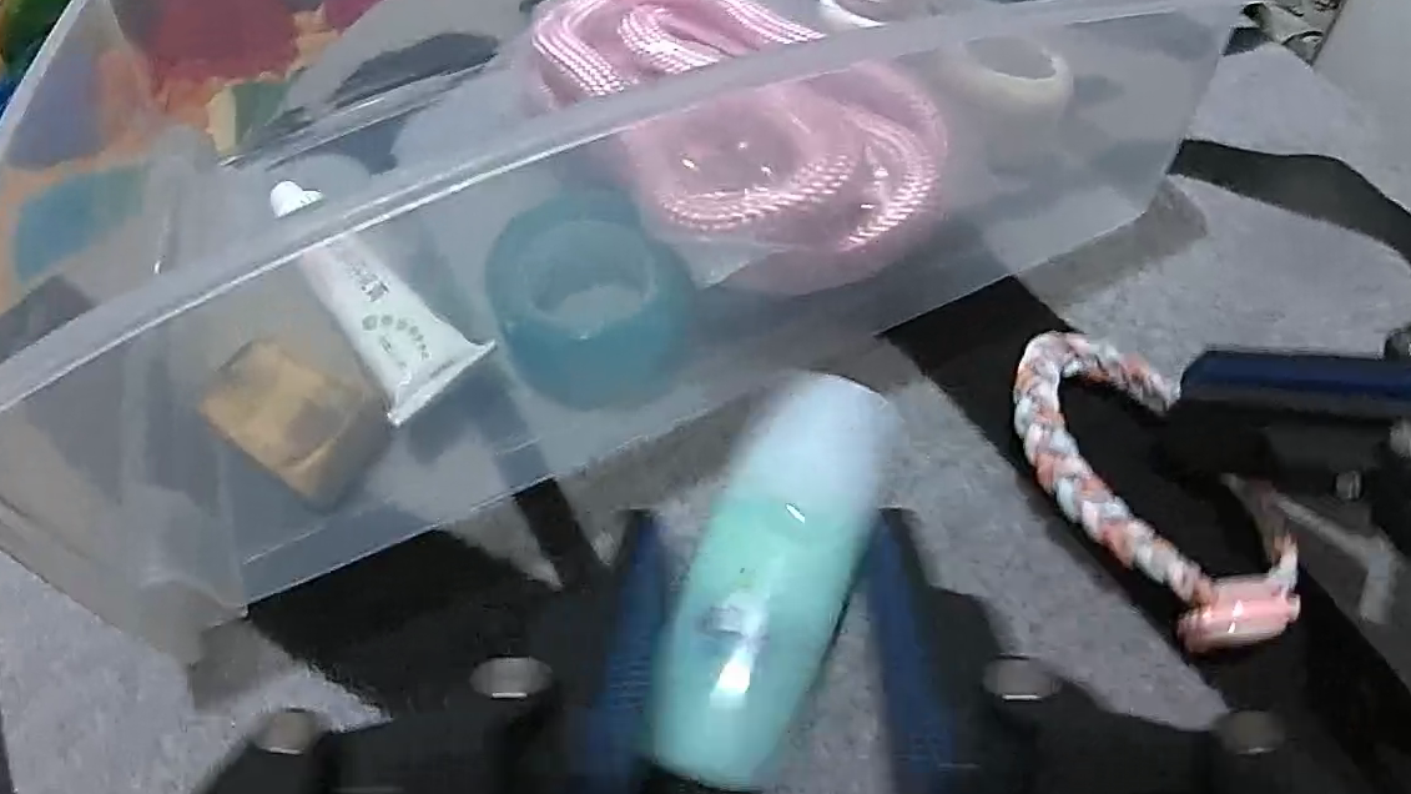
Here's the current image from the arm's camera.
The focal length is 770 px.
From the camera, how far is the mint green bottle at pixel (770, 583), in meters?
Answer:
Approximately 0.106m
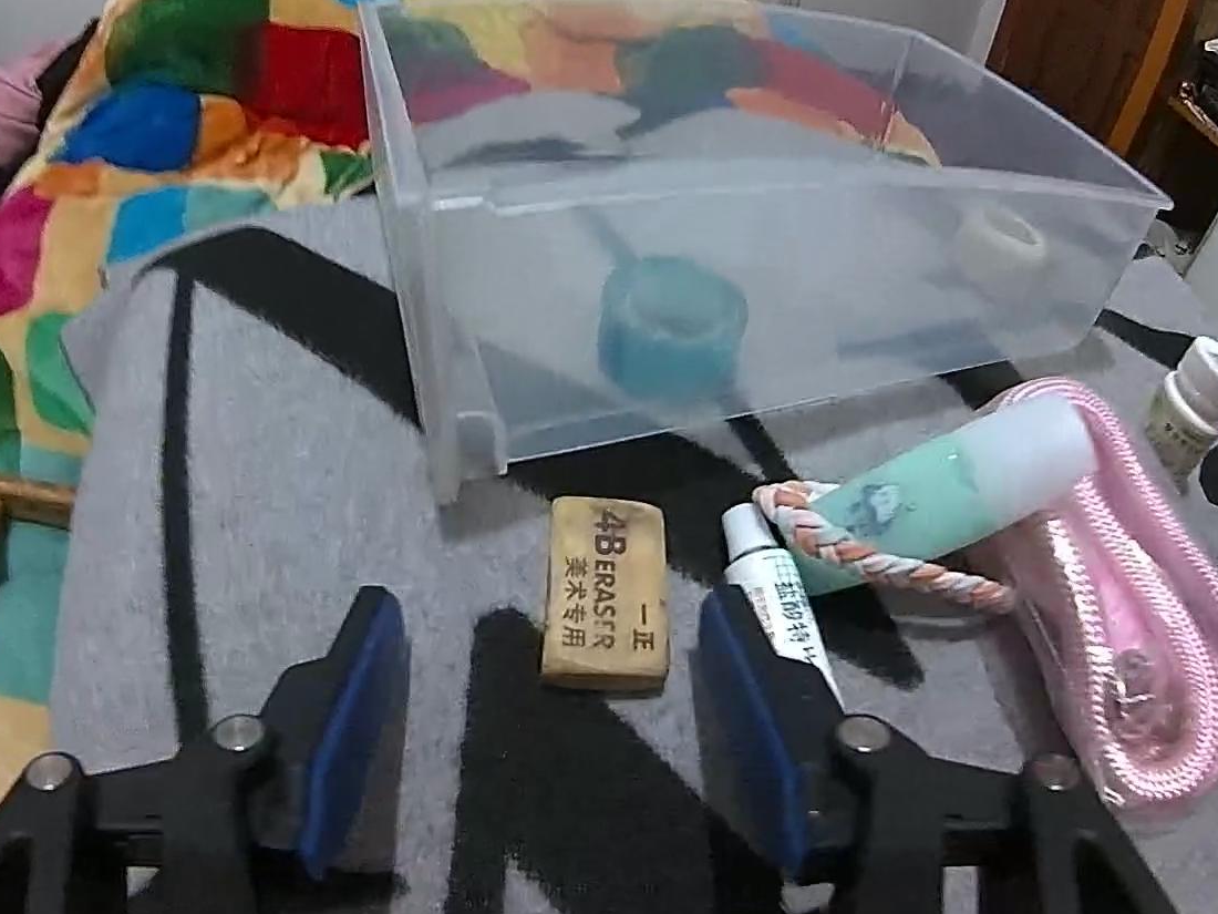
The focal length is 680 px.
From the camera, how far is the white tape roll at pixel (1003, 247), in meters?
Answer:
Approximately 0.148m
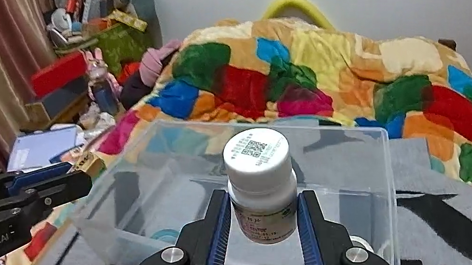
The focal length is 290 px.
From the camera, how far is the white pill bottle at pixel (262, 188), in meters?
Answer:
Approximately 0.102m
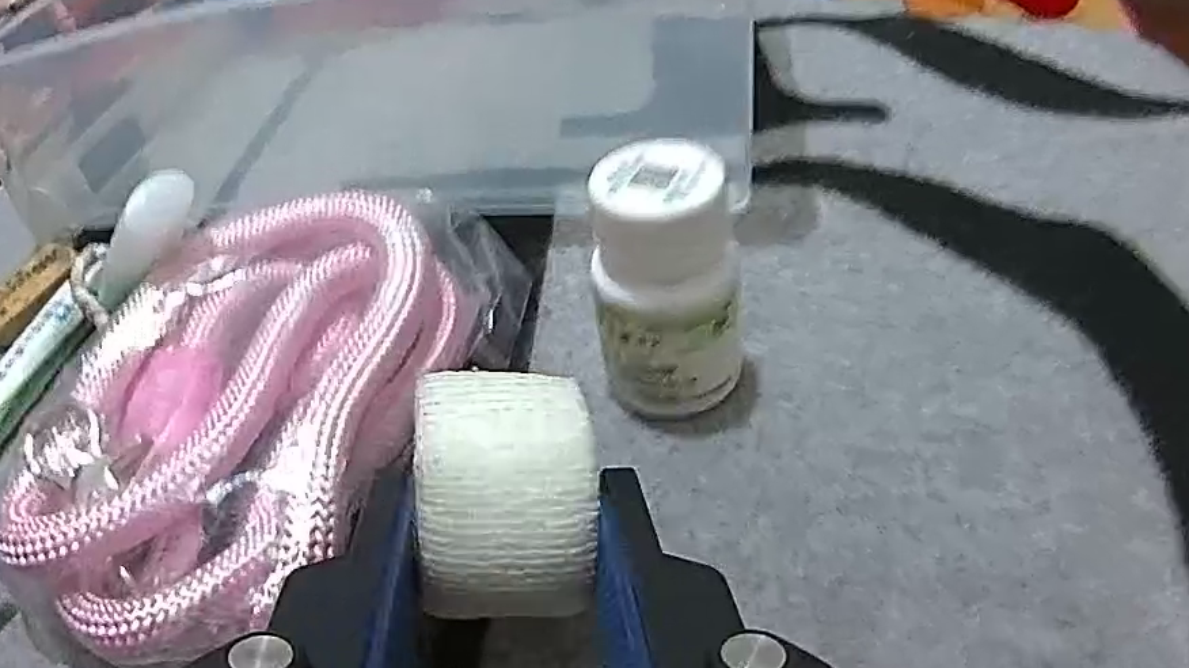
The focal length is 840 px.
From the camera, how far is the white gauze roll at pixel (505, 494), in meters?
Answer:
Approximately 0.114m
